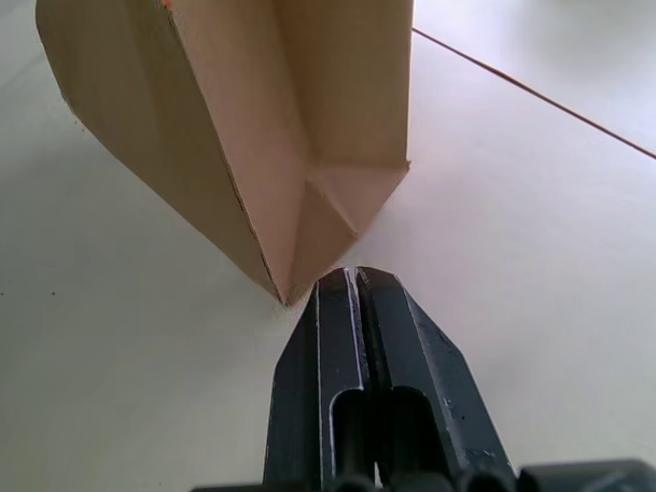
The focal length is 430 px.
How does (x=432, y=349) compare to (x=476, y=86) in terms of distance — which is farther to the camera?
(x=476, y=86)

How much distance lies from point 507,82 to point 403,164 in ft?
0.364

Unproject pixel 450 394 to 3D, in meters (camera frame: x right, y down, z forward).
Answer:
(0.018, 0.022, 0.062)

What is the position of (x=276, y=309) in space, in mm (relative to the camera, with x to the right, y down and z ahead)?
(-24, 30, 199)

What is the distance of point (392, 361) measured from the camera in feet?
0.211

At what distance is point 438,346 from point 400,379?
0.011 meters

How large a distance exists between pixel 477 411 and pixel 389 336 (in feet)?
0.054

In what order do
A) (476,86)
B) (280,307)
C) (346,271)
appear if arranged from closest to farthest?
(346,271) → (280,307) → (476,86)

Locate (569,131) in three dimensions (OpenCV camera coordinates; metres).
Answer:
(0.142, -0.067, 0.253)

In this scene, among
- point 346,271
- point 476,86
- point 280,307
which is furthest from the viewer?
point 476,86

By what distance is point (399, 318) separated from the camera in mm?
72

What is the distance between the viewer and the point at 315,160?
220mm

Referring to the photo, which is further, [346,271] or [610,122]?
[610,122]

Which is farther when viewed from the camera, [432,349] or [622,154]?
[622,154]

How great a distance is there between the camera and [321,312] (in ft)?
0.248

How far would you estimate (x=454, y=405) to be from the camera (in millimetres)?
60

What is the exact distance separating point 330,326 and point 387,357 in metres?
0.012

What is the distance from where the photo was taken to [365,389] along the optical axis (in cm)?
6.3

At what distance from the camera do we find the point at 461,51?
292 mm

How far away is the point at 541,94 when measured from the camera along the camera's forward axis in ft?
0.886

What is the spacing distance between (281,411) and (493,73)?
0.283 m

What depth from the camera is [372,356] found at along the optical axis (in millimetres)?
68
